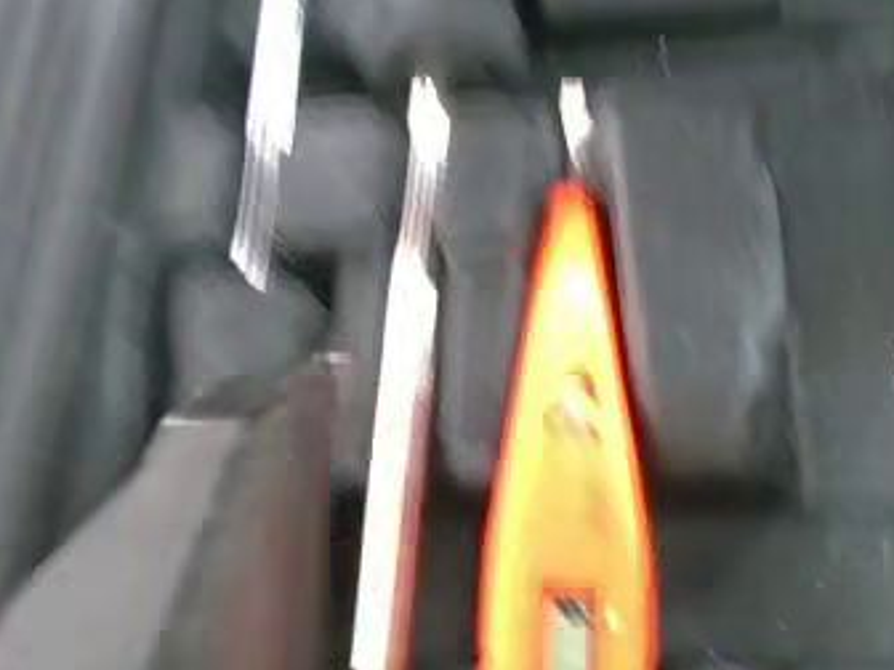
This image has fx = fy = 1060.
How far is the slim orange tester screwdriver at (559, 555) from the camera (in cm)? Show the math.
Actual span ≈ 1.7 cm
Endpoints: (486, 552), (651, 560)
Span in the image = √((651 - 486)² + (560 - 552)²) = 165 px
Depth = focal length · actual span / span in the image = 1060 · 1.7 / 165 = 10.9 cm
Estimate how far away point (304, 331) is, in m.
0.133
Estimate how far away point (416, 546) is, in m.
0.123
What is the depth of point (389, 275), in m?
0.134
